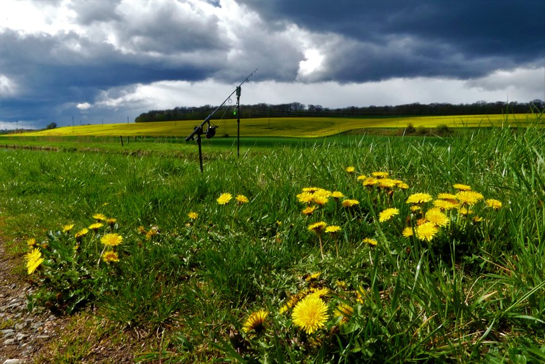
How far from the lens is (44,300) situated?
90.6 inches

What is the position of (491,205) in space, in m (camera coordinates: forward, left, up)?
(2.12, -1.35, -0.15)

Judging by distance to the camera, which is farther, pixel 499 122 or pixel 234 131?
pixel 234 131

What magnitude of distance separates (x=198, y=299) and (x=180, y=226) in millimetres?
1074

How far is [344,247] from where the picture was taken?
233cm

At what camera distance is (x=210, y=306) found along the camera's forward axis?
1.97 meters

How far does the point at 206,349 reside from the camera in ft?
5.76

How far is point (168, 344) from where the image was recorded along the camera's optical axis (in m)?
1.86

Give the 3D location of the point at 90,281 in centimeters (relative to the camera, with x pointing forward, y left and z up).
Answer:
(237, 126, -69)

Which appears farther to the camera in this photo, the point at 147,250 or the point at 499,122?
the point at 499,122

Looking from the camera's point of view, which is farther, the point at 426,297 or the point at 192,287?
the point at 192,287

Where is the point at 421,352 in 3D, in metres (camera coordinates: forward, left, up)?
(1.38, -0.60, -0.69)

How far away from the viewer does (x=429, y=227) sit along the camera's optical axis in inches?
70.2

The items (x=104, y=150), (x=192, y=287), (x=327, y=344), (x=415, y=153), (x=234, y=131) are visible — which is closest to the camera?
(x=327, y=344)

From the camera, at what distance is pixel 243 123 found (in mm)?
51500

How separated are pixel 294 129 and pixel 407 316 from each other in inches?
1800

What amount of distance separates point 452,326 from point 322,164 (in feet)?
8.03

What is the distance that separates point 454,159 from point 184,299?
127 inches

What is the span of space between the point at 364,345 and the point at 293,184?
2.20 meters

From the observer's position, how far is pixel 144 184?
4.54 m

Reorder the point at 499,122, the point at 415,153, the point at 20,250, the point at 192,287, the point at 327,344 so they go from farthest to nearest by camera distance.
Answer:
the point at 499,122 > the point at 415,153 > the point at 20,250 > the point at 192,287 > the point at 327,344

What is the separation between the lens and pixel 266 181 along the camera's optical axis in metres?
3.90

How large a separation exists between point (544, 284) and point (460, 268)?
0.59m
